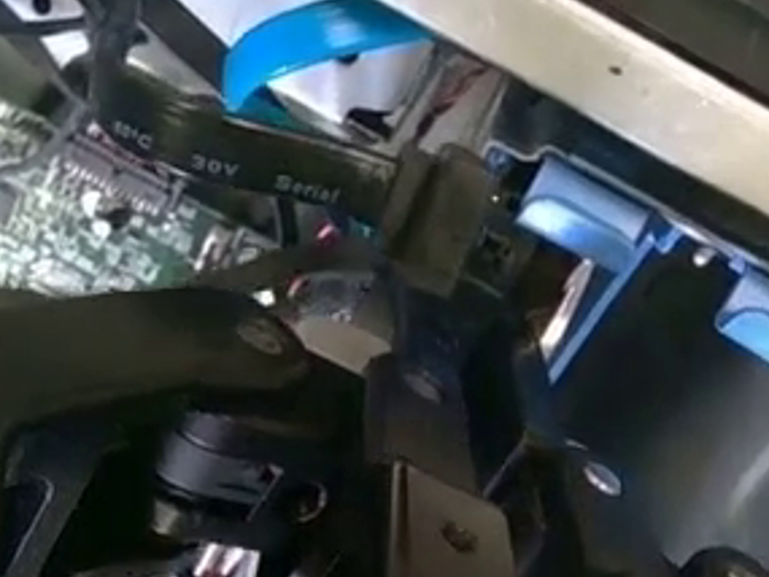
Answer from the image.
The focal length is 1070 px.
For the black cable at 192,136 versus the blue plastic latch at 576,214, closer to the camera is the black cable.
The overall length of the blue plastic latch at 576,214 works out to 1.6 cm.
